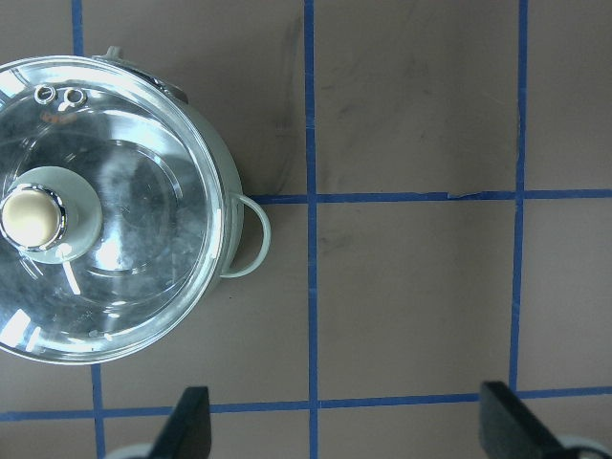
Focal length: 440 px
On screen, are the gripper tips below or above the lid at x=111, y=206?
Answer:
Below.
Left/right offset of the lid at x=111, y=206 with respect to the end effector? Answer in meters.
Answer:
0.181 meters left.
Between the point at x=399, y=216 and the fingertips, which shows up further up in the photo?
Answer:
The point at x=399, y=216.
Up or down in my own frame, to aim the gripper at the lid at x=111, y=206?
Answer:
Up.
